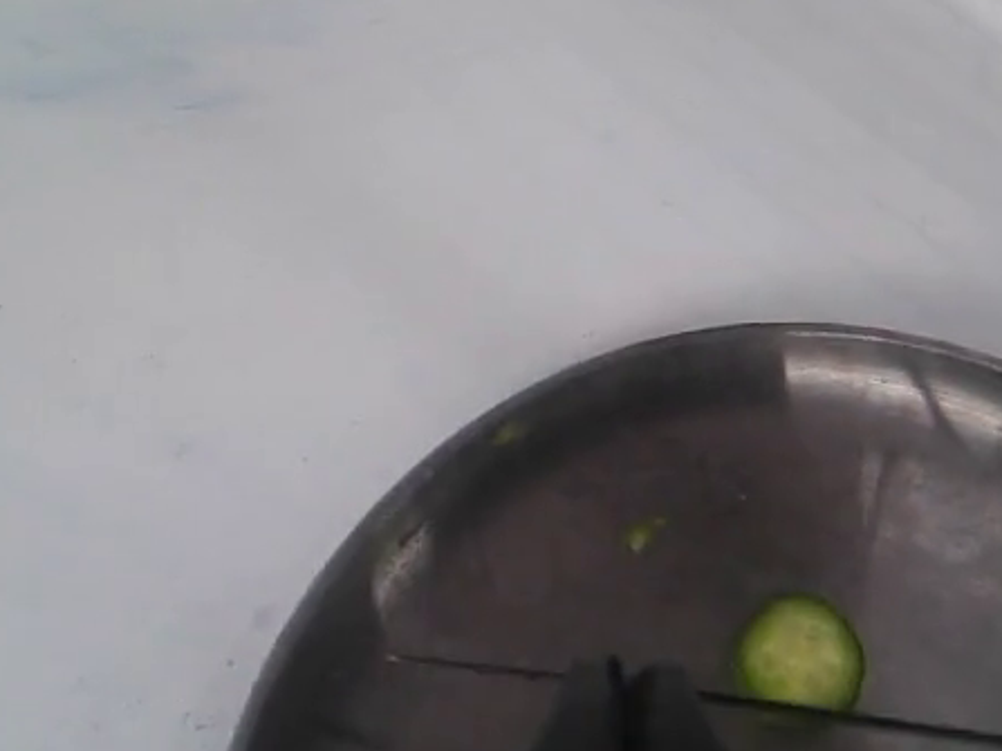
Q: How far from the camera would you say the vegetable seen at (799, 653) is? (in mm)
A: 236
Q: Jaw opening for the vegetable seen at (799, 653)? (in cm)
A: 2.8
